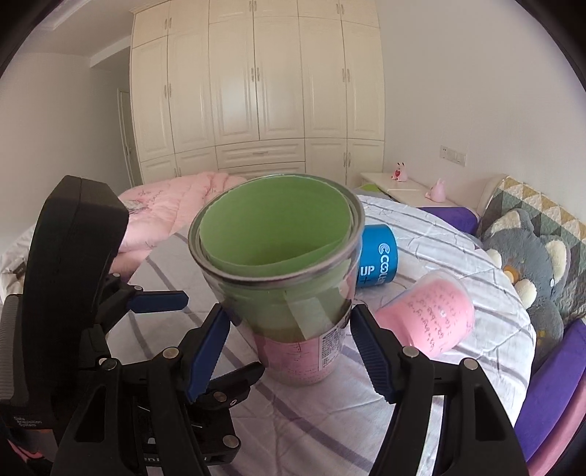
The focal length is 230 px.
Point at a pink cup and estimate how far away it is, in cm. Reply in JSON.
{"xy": [432, 316], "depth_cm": 12.7}
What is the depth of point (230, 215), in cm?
11.0
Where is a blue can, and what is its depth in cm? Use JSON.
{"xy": [379, 258], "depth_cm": 20.4}
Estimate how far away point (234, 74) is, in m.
1.46
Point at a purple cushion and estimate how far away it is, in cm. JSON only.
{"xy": [458, 217], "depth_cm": 73.0}
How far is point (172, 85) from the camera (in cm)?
140.1
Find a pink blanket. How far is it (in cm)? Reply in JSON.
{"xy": [161, 207], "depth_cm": 96.0}
